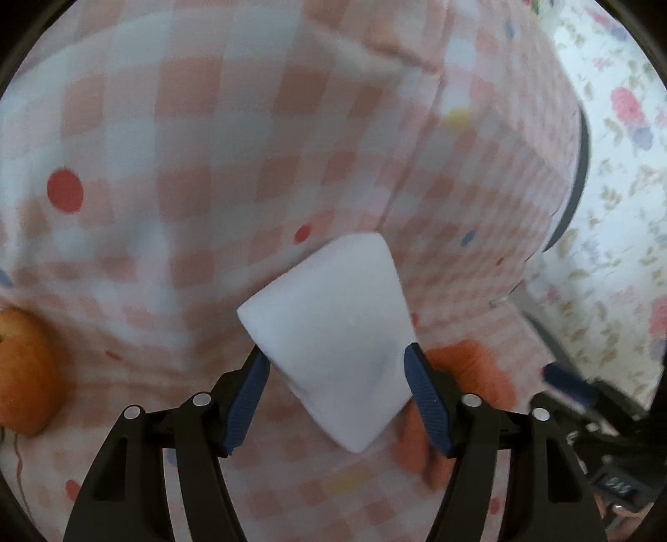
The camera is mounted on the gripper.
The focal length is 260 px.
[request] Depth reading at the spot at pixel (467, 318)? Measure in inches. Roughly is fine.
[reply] 10
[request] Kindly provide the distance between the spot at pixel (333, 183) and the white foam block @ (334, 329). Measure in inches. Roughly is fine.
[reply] 2
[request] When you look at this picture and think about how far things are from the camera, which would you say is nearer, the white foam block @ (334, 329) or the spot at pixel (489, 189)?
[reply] white foam block @ (334, 329)
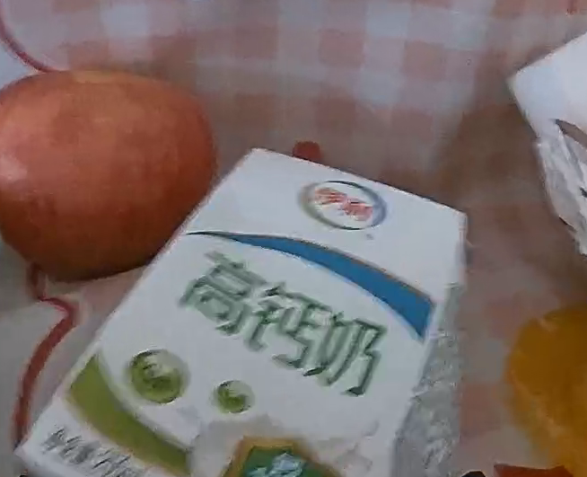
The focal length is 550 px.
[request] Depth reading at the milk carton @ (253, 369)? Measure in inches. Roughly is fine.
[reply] 4
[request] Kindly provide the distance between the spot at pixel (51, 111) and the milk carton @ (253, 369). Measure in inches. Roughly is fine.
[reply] 4
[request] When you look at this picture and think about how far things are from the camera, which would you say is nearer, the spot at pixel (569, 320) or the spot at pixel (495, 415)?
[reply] spot at pixel (495, 415)
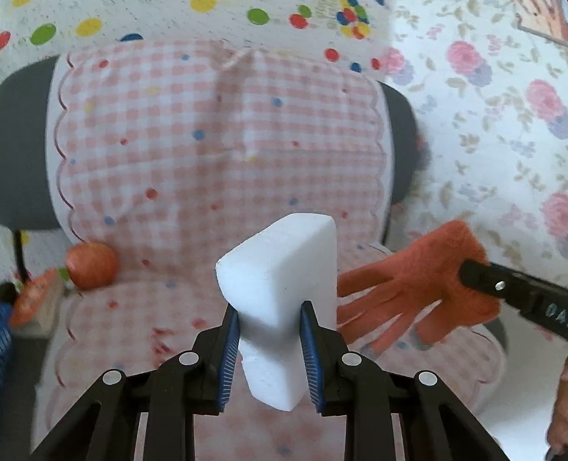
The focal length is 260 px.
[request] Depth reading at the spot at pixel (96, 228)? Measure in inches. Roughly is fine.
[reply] 12
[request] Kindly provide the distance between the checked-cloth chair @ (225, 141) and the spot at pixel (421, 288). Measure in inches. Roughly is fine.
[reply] 12
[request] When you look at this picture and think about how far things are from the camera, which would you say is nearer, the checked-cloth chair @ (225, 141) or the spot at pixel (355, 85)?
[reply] checked-cloth chair @ (225, 141)
